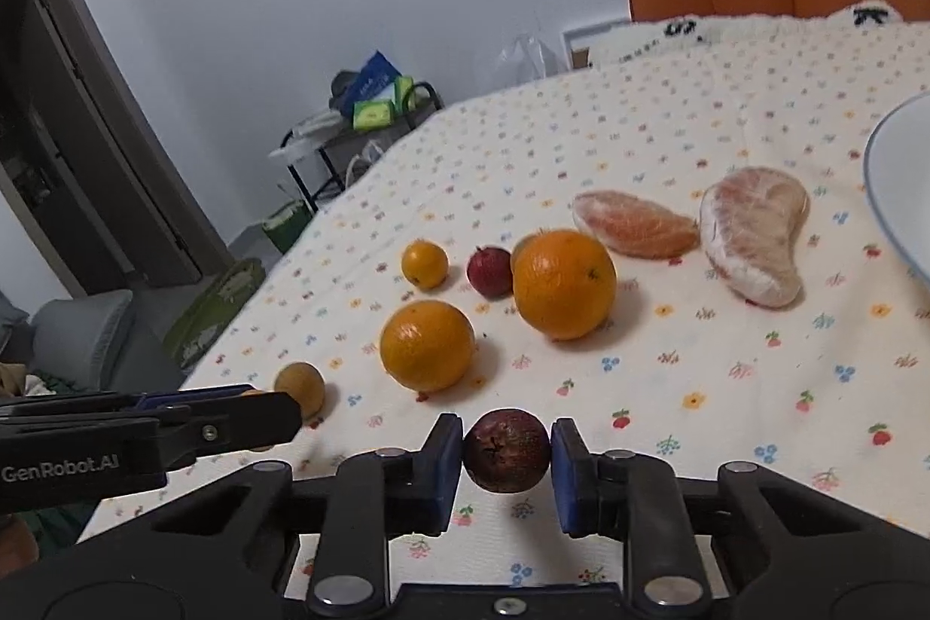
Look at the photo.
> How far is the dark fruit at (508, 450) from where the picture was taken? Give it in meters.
0.125 m
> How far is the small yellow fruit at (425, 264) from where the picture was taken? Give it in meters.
0.293 m
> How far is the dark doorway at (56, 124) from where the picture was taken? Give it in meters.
2.228 m
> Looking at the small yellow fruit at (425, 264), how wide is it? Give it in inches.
1.0 in
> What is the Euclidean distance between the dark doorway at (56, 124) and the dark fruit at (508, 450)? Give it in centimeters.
339.2 cm
